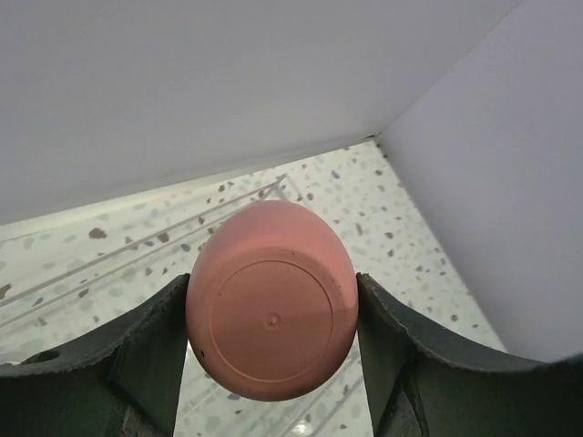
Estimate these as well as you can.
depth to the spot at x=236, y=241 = 110 mm
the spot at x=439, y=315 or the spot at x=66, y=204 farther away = The spot at x=439, y=315
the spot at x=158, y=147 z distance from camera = 423 mm
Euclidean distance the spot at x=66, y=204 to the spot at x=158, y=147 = 135 mm
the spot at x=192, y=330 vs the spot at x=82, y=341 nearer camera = The spot at x=82, y=341
